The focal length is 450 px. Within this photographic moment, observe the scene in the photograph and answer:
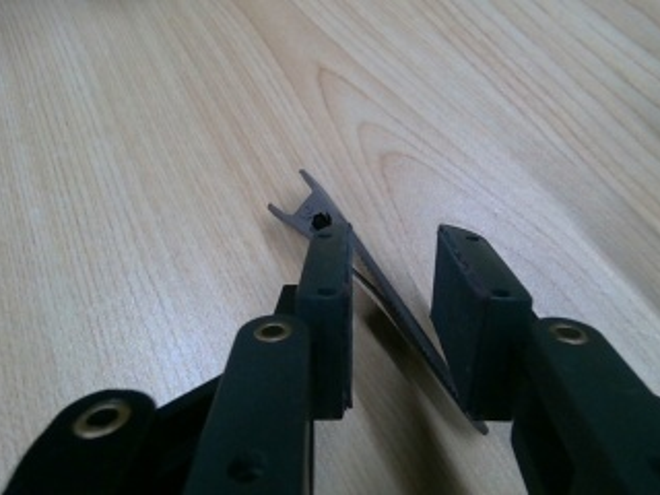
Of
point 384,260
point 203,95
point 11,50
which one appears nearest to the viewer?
point 384,260

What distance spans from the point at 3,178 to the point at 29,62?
2.34 inches

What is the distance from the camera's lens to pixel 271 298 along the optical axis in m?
0.120

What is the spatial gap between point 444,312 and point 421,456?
0.034 metres

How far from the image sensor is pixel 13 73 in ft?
0.598

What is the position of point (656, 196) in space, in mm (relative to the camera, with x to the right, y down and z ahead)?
(92, -14, 120)

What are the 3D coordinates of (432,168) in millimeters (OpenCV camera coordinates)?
(31, -24, 134)

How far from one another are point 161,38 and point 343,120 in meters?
0.090

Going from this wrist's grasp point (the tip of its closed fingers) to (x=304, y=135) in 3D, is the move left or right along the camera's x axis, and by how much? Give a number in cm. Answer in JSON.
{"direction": "left", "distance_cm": 2.4}

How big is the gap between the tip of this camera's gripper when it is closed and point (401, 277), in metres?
0.007

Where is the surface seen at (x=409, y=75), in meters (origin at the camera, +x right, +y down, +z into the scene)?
(0.028, -0.060, 0.154)

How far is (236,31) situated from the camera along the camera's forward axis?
178mm

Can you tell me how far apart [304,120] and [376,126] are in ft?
0.080

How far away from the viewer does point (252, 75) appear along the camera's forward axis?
0.164 m

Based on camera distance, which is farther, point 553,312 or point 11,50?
point 11,50

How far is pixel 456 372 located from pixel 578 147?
0.294 feet

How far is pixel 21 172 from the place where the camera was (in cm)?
15.5

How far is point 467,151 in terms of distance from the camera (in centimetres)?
13.5

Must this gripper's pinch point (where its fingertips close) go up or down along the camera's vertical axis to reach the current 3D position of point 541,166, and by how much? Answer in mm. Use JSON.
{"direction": "up", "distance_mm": 31}

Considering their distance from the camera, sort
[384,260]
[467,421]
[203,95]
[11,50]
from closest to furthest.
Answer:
[467,421] → [384,260] → [203,95] → [11,50]

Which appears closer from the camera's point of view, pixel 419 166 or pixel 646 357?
pixel 646 357

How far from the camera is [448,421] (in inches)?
3.91

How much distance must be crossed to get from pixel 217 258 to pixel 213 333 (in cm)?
2.2

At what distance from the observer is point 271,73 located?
0.164 metres

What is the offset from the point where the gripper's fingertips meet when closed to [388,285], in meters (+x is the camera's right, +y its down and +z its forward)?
(0.000, 0.004, 0.005)

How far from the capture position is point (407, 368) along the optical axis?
10.6cm

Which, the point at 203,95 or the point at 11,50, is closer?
the point at 203,95
